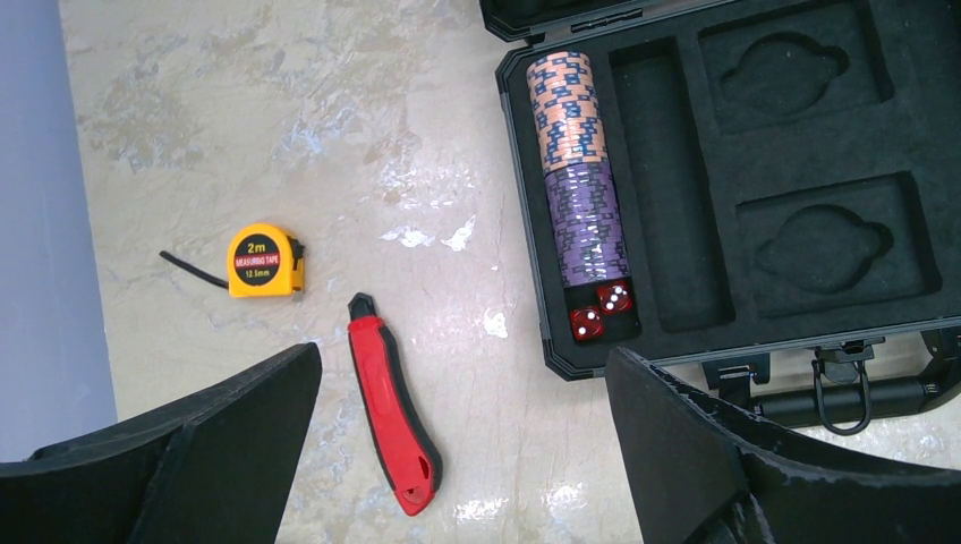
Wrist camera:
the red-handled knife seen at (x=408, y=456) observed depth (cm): 34.1
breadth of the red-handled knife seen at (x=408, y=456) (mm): 33
